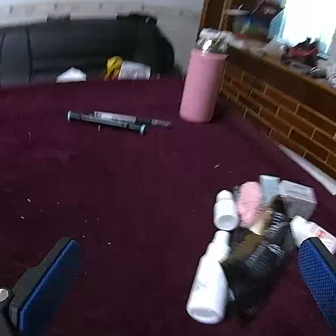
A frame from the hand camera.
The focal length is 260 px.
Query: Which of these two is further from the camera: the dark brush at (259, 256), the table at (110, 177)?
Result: table
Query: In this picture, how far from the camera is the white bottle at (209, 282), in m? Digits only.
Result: 0.22
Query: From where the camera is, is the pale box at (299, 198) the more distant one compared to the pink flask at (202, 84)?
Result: No.
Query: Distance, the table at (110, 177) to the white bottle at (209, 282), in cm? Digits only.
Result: 20
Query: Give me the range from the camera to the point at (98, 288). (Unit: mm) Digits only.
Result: 220
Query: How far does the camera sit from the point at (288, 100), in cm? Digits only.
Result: 95
